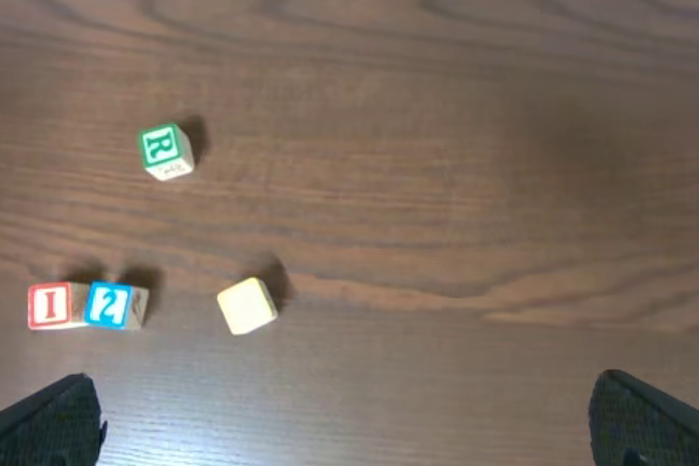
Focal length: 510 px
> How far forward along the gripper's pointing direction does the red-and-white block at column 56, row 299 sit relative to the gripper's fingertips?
226 millimeters
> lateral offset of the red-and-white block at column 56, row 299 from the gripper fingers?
left by 198 millimeters
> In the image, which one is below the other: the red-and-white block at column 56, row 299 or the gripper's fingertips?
the gripper's fingertips
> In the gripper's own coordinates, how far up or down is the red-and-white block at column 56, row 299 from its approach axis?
down by 121 millimeters
